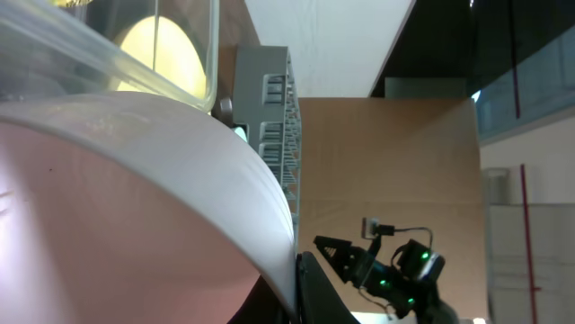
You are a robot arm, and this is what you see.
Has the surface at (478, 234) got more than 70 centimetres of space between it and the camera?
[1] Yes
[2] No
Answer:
1
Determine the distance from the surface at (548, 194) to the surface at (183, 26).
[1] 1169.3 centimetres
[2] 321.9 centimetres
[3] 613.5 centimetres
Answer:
2
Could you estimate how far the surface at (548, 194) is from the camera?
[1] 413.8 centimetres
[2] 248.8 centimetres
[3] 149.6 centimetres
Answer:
2
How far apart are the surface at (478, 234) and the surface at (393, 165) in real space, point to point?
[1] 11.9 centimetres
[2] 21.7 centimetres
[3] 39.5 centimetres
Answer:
3
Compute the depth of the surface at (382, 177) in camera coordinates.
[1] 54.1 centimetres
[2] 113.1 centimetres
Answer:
2
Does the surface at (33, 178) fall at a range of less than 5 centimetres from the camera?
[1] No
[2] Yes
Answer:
1
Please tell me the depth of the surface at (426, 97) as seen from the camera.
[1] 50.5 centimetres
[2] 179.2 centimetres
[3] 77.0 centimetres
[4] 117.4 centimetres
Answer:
4
